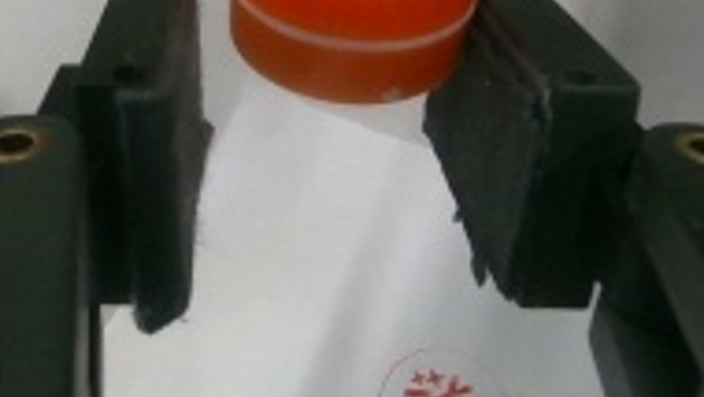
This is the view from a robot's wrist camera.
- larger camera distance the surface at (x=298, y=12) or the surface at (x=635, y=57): The surface at (x=635, y=57).
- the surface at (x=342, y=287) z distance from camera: 6.6 in.
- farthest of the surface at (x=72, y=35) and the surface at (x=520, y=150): The surface at (x=72, y=35).
